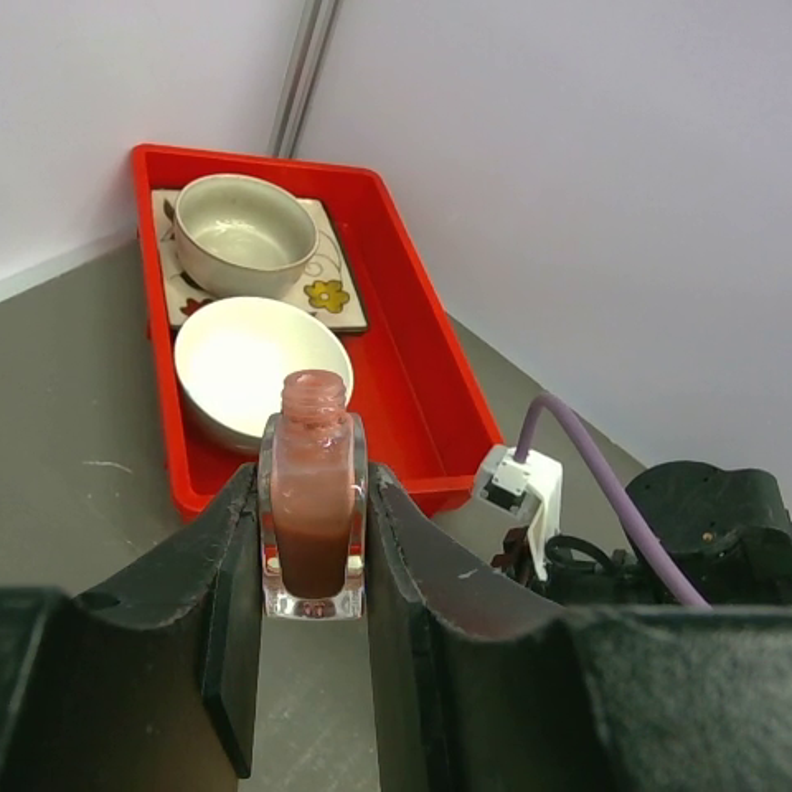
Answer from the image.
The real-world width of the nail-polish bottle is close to 1.9 centimetres.
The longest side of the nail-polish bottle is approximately 4.9 centimetres.
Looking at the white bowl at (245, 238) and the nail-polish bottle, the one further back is the white bowl.
